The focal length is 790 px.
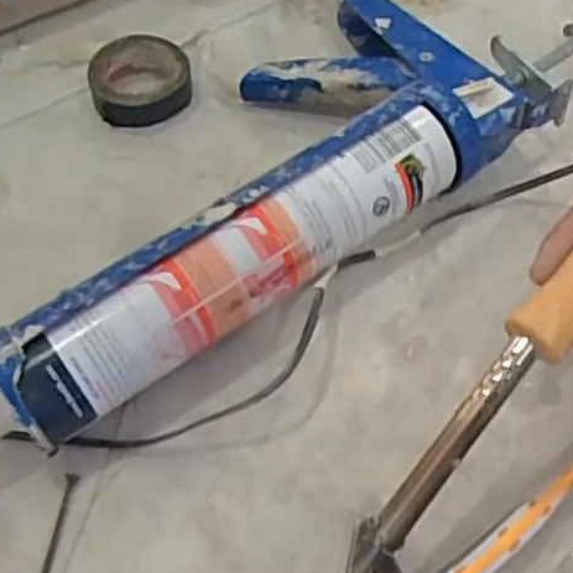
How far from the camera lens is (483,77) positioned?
15.17 inches

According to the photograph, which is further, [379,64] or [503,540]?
[379,64]

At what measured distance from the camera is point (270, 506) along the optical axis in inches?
12.61

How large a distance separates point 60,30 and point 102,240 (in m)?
0.147

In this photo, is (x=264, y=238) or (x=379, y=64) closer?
(x=264, y=238)

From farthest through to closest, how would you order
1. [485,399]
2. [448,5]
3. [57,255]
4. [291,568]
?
1. [448,5]
2. [57,255]
3. [291,568]
4. [485,399]

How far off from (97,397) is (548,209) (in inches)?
9.32

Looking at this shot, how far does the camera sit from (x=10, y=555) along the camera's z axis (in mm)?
309

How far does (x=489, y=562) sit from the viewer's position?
0.947ft

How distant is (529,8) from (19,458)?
0.372m

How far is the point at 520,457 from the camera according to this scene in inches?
13.10

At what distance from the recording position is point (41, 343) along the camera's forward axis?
29.7 cm

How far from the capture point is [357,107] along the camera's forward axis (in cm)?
40.7

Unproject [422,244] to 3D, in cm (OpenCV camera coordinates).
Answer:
(6.6, -2.0, 38.1)

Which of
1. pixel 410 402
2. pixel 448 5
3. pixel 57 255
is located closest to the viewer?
pixel 410 402

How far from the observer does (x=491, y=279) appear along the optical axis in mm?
370

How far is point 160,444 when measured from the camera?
333 millimetres

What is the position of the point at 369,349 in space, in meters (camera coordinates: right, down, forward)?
(0.037, 0.028, 0.355)

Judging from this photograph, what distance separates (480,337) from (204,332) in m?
0.127

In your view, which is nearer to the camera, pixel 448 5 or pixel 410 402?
pixel 410 402

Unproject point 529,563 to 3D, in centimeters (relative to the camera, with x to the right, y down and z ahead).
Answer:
(9.4, 10.8, 30.9)

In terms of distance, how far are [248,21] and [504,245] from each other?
0.197 m

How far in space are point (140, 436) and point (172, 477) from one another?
0.022 meters
